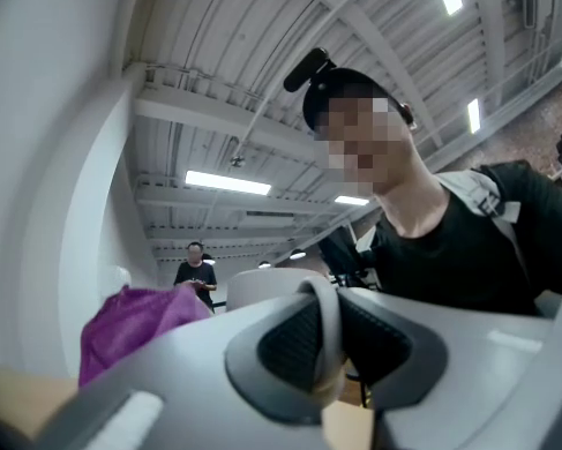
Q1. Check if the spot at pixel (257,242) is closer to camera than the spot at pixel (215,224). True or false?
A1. false

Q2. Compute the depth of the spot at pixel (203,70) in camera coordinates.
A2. 1.30 m

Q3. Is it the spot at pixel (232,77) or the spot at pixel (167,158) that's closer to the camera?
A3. the spot at pixel (232,77)

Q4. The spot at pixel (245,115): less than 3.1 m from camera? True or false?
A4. true

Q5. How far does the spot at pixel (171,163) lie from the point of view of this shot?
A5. 2.37 m

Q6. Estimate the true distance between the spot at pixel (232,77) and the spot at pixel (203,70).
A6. 0.30 m

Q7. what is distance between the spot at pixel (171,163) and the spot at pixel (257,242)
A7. 3.69 m

